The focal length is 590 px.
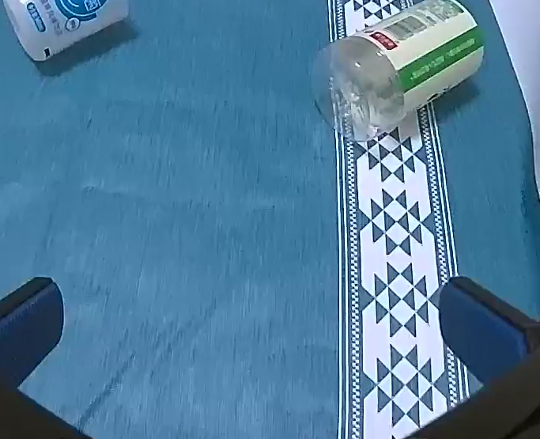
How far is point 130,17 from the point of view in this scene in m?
0.415

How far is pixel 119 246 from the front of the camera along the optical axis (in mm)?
325

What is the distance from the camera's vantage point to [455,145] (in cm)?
37.7

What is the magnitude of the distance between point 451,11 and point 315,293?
0.201 metres

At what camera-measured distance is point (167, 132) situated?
0.365 metres

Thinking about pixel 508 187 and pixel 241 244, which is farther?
pixel 508 187

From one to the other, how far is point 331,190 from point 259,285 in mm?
76

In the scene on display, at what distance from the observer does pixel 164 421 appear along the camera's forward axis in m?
0.279

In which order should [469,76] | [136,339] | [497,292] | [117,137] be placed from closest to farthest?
[136,339]
[497,292]
[117,137]
[469,76]

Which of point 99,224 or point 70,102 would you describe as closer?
point 99,224

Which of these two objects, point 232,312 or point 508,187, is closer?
point 232,312

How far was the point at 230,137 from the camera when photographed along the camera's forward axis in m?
0.369

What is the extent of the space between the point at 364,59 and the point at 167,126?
0.130 metres

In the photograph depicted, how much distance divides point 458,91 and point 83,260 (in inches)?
10.97

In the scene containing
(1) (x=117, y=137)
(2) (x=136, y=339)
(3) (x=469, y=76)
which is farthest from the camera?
(3) (x=469, y=76)

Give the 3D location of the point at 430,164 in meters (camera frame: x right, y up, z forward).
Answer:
(0.103, 0.034, 0.369)

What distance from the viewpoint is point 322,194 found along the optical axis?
0.352 meters

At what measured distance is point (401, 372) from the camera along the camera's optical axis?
0.301m

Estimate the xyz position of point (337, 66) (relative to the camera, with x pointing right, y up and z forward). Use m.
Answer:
(0.043, 0.097, 0.365)

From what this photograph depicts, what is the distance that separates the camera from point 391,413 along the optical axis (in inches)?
11.39

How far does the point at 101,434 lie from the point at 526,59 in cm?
37.9

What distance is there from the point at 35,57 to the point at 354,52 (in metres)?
0.213

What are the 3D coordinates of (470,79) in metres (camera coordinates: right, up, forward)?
(0.148, 0.100, 0.408)
